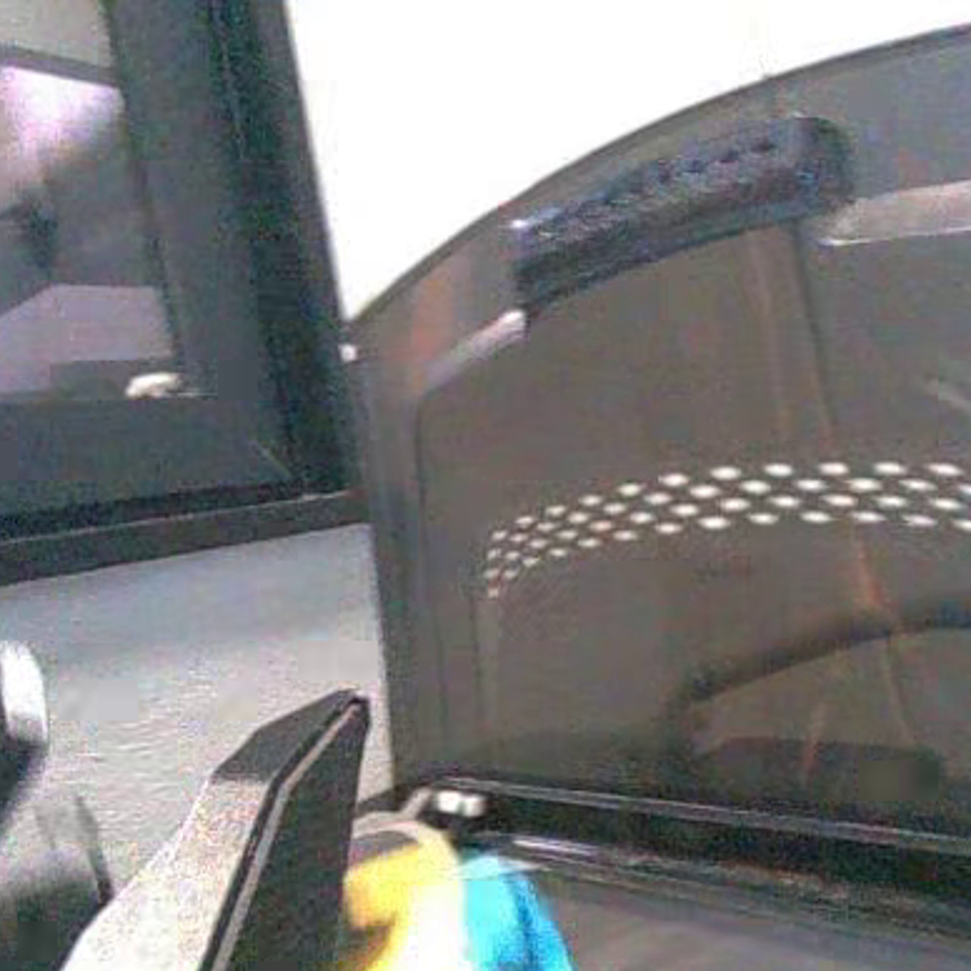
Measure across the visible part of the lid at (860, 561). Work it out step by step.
Physical size ~ 27.8 cm
Endpoints: (830, 66), (877, 830)
Apparent size = sqrt((877 - 830)**2 + (830 - 66)**2) = 765 px
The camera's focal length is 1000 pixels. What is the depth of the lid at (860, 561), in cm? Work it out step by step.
Depth = focal length * physical size / apparent size = 1000 * 27.8 / 765 = 36.3 cm
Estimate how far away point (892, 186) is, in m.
0.33
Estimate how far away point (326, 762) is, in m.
0.10
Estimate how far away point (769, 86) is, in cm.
35.5
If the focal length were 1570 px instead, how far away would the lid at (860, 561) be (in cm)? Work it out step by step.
Depth = focal length * physical size / apparent size = 1570 * 27.8 / 765 = 57.1 cm
